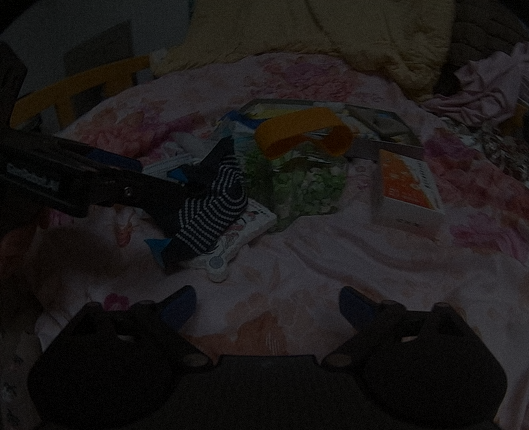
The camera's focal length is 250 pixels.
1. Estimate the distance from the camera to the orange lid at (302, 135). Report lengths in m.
approx. 0.223 meters
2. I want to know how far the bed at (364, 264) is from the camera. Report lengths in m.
approx. 0.212 meters
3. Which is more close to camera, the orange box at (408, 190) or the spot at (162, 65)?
the orange box at (408, 190)
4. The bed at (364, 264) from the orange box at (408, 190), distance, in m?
approx. 0.107 meters
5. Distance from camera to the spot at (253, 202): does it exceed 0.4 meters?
no
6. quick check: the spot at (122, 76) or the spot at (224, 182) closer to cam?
the spot at (224, 182)
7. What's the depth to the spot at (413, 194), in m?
approx. 0.235 meters
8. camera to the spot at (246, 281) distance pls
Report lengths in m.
approx. 0.194 meters
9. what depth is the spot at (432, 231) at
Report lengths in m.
approx. 0.227 meters
